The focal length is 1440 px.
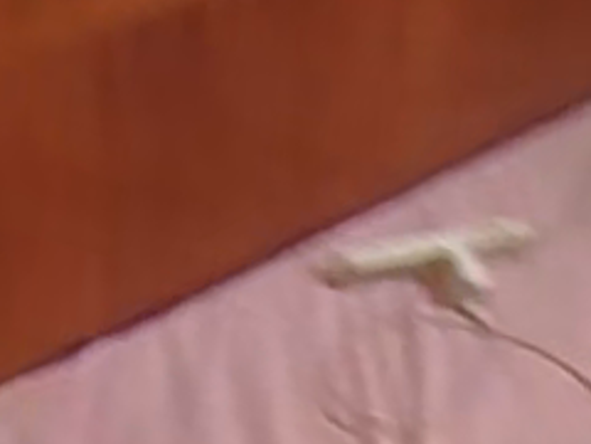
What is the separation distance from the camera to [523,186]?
1.624m

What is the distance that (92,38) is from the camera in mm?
1234

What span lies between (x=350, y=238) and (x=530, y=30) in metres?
0.302

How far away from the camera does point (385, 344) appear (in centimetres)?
144.4

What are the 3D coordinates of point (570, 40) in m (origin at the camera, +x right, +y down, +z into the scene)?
(0.313, -0.207, 1.653)

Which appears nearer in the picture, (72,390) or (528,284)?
(72,390)

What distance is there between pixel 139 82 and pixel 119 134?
75 mm

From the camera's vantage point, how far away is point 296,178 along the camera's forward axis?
159.1cm

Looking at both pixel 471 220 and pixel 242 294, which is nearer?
pixel 242 294

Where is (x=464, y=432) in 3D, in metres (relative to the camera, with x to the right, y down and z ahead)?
(0.159, 0.198, 1.362)

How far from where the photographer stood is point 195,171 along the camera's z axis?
4.922ft

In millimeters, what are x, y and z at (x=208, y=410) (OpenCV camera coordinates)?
(-82, 177, 1353)

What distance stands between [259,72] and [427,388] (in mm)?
347

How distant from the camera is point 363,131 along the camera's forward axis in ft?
5.153

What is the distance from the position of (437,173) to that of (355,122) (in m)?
0.139

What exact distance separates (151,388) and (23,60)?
0.335m

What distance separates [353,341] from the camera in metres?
1.442

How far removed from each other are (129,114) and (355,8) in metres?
0.240

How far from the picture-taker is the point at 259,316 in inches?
56.44

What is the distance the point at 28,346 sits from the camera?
153.0 cm
